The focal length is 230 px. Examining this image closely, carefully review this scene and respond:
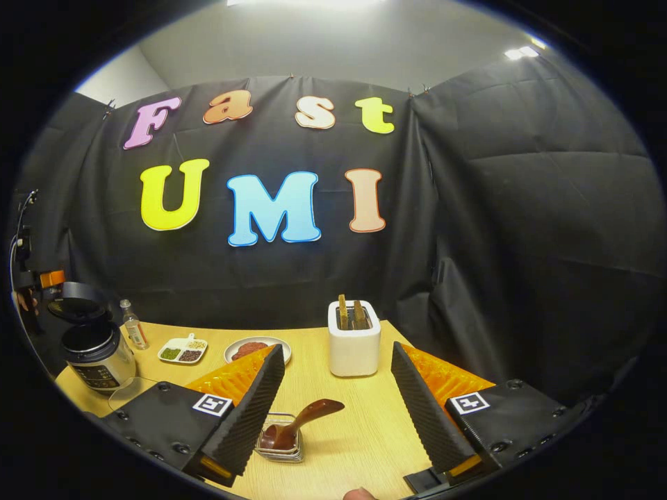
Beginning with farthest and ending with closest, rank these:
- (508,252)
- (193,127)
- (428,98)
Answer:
(428,98), (193,127), (508,252)

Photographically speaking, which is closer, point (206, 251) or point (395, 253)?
point (206, 251)

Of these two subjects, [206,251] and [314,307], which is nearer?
[206,251]

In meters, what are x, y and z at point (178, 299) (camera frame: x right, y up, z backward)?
(-0.652, -0.233, -0.751)

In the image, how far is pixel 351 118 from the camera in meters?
0.920

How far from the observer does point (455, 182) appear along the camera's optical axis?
796 millimetres

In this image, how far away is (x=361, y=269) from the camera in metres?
0.966

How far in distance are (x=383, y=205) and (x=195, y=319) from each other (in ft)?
3.325

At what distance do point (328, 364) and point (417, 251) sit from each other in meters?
0.697

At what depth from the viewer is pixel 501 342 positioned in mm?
545

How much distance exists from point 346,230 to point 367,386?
0.684 meters

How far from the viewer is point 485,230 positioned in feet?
2.219

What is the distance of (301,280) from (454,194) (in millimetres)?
764

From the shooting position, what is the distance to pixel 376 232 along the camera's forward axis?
0.972m

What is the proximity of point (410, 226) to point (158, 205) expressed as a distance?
1.114 meters

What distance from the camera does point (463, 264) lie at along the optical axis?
0.793 meters

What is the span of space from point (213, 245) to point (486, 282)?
1.049 metres

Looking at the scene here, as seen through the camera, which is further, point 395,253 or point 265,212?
point 395,253

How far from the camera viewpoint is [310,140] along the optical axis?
87.4 cm

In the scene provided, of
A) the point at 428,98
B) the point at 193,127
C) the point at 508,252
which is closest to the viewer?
the point at 508,252

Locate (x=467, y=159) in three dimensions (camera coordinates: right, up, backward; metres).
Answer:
(0.539, 0.419, -0.709)

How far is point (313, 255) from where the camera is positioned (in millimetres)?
905

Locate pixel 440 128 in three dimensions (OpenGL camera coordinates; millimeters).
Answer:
(506, 666, -825)
